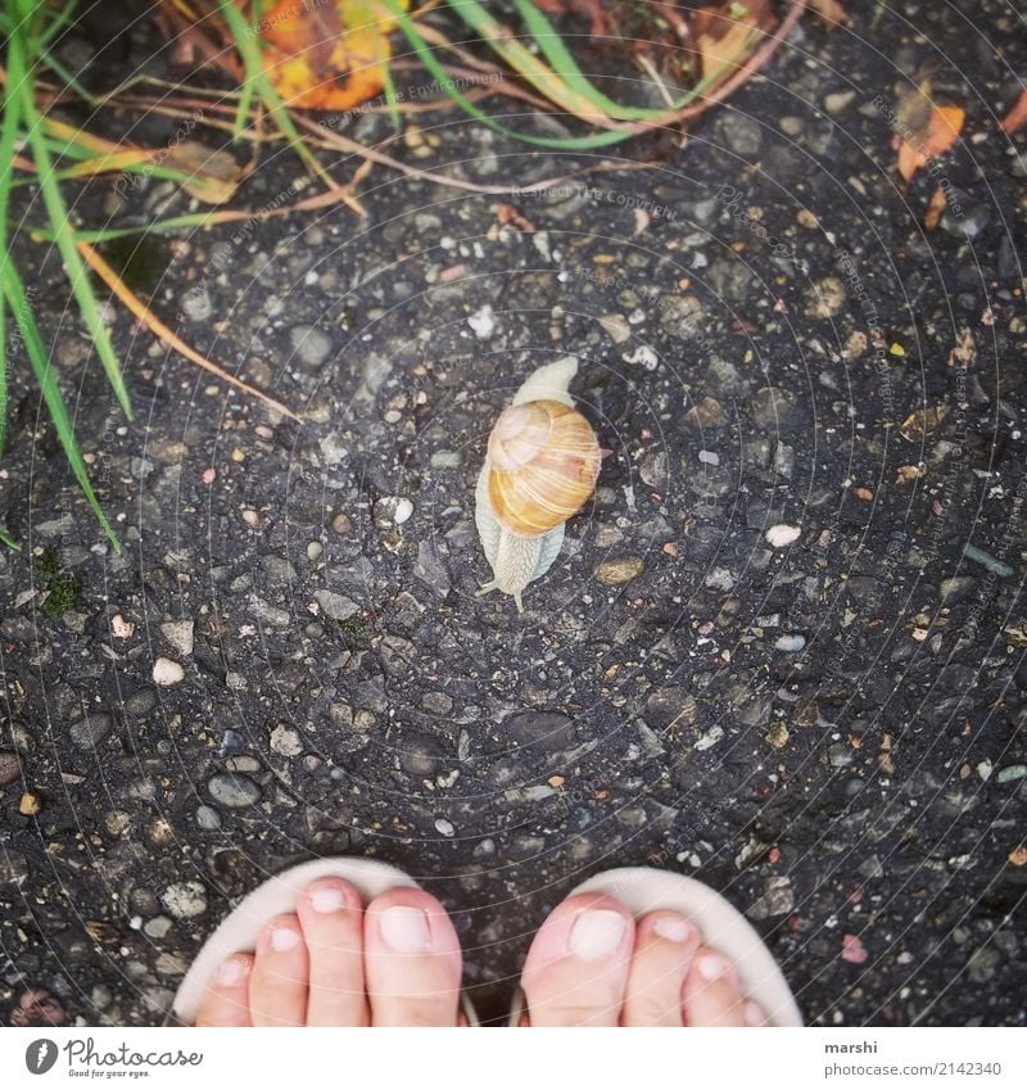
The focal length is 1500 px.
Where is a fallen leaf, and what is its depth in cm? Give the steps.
Pixel: (923, 129)
Endpoints: (908, 180), (930, 81)
Size in pixels = √((930 - 908)² + (180 - 81)²) = 101 px
Physical size ≈ 3.6 cm
Depth = focal length × physical size / size in pixels = 1500 × 3.6 / 101 = 53.5 cm
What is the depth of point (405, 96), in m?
0.537
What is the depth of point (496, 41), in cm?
53.6
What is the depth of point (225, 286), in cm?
53.3
